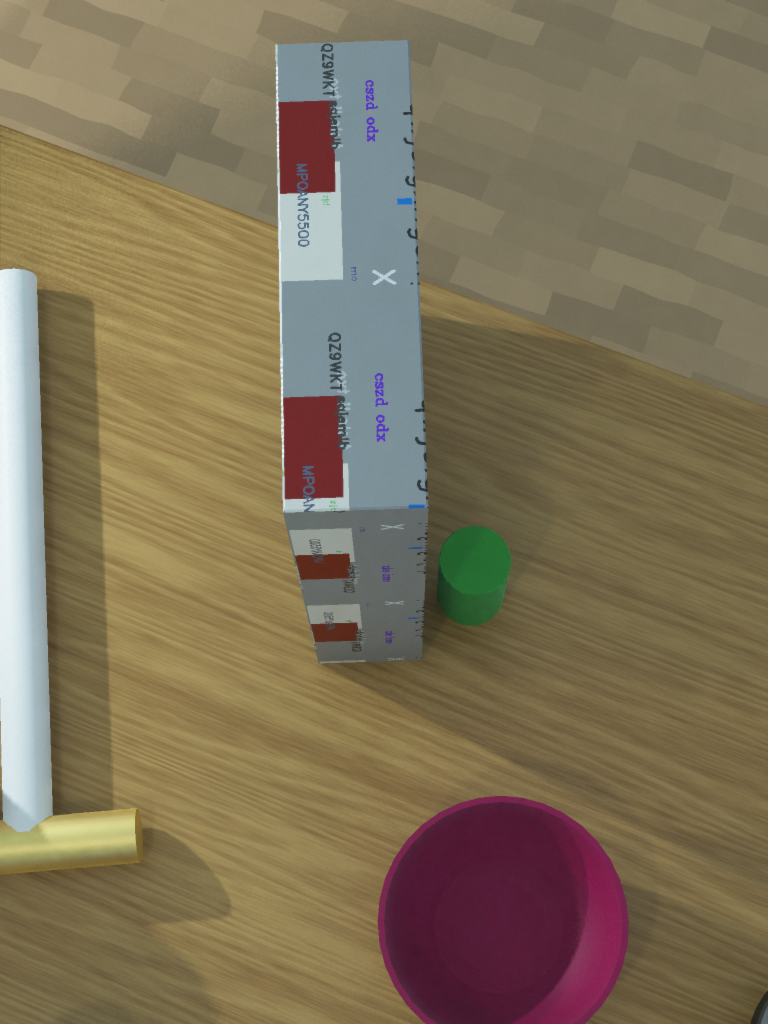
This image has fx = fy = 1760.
[INFO] straight-line distance the spot at pixel (298, 443) to the bowl seen at (503, 917): 33cm
[INFO] straight-line distance the cylinder seen at (472, 575) to the box seen at (352, 347): 22cm
[INFO] straight-line distance the spot at pixel (216, 710) to the spot at pixel (335, 635): 10cm
[INFO] straight-line distance the spot at pixel (393, 409) to the spot at pixel (338, 572): 10cm
